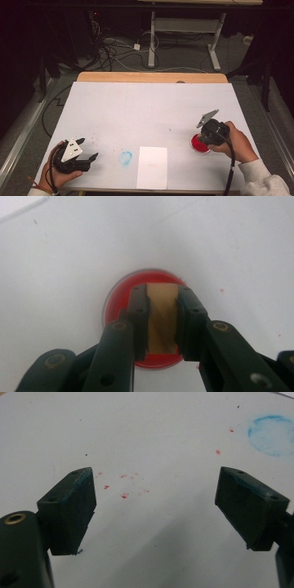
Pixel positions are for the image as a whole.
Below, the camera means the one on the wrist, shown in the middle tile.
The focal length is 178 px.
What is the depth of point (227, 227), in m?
0.173
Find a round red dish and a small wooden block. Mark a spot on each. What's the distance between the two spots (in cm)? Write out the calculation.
Round red dish: pixel (116, 303), depth ≈ 13.8 cm
Small wooden block: pixel (161, 318), depth ≈ 9.4 cm
Difference in the image plane ≈ 3.2 cm
Depth difference = 13.8 - 9.4 = 4.4 cm
Straight-line distance = √(difference in the image plane² + depth difference²) = √(3.2² + 4.4²) = 5.4 cm
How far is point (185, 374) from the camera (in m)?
0.156
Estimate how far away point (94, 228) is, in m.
0.152
